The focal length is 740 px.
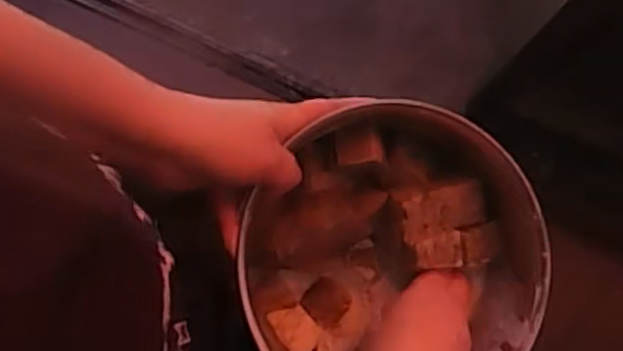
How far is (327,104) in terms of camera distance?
48.9 centimetres

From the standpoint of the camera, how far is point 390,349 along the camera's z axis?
47.6 centimetres

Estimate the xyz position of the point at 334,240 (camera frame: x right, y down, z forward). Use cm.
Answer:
(1.7, 4.8, 54.8)

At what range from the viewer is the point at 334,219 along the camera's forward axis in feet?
1.72

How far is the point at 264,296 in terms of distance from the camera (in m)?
0.57

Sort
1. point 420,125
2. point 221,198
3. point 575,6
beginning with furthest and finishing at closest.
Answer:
point 575,6
point 420,125
point 221,198

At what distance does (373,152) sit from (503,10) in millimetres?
1218

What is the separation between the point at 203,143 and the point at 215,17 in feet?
4.38

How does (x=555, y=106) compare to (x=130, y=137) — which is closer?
(x=130, y=137)

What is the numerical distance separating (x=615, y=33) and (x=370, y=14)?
69.3 cm

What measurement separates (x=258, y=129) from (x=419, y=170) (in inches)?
6.25

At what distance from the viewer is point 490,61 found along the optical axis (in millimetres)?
1630

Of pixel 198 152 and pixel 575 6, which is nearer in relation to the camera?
pixel 198 152

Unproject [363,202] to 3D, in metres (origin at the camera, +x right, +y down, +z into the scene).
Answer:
(0.039, 0.020, 0.543)

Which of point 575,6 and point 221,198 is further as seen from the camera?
point 575,6

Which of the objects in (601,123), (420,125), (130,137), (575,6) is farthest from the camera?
(601,123)

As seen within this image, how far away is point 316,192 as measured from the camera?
536mm

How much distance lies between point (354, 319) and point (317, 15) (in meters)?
1.21

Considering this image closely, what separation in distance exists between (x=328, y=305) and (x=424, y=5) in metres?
1.22

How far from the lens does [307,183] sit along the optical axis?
1.756ft

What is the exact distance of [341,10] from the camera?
5.564ft

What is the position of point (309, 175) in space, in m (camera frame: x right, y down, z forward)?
(-0.001, 0.000, 0.536)

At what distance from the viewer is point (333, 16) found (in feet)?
5.57
